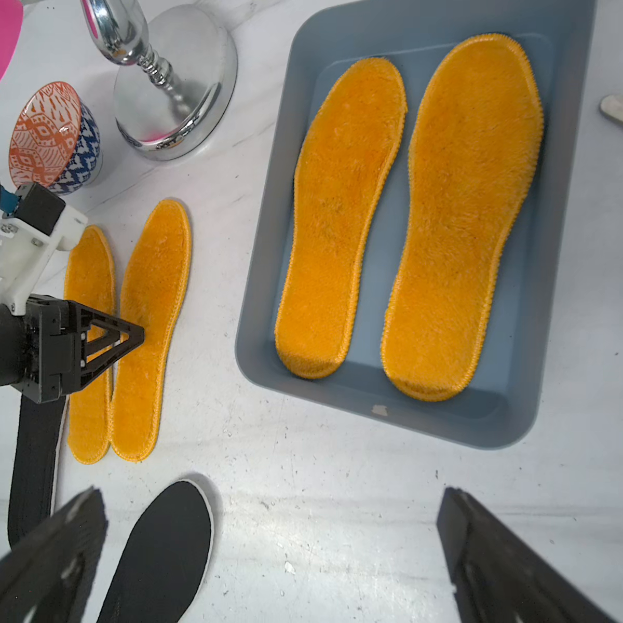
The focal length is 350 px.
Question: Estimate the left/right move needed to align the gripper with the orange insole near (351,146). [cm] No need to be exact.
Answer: right 6cm

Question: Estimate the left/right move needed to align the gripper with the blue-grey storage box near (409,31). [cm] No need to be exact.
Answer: right 10cm

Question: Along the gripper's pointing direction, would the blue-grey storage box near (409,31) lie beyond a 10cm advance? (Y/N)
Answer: Y

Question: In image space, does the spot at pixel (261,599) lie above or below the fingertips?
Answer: below

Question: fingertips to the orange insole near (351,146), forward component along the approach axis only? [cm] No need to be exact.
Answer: 23cm

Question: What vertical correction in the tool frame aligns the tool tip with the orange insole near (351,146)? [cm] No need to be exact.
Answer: up 7cm

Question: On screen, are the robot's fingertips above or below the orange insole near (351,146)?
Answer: below

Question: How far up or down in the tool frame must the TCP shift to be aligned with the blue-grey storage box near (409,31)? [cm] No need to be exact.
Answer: up 15cm

